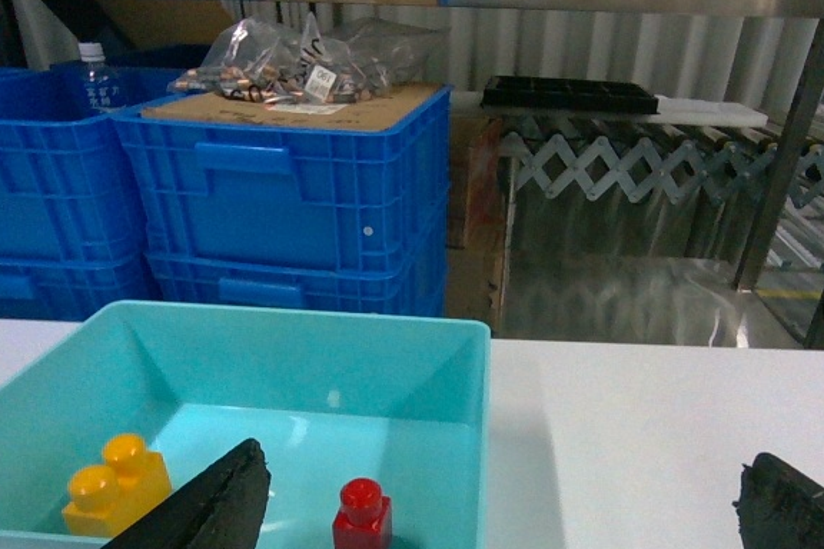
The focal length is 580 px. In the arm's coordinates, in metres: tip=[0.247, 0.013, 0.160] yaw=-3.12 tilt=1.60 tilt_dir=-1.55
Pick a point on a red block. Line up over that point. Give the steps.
Red block: at (362, 521)
Going straight down, the gripper lands: below the image
Offset right in the image ≈ -0.059 m
Offset up in the image ≈ 0.176 m
Image right, in the arm's axes = (cos(yaw), sin(yaw)) = (cos(-3.12), sin(-3.12)) = (-1.000, -0.022)
Image up, in the arm's axes = (-sin(yaw), cos(yaw)) = (0.022, -1.000)
Move = offset right · image right + offset up · image up = -0.059 · (-1.000, -0.022) + 0.176 · (0.022, -1.000) = (0.063, -0.175) m
New position = tip + move = (0.247, 0.013) + (0.063, -0.175) = (0.310, -0.162) m
Length of the move = √(0.063² + (-0.175)²) = 0.186 m
Lined up before moving (within 0.02 m)? 0.186 ≥ 0.02, so no
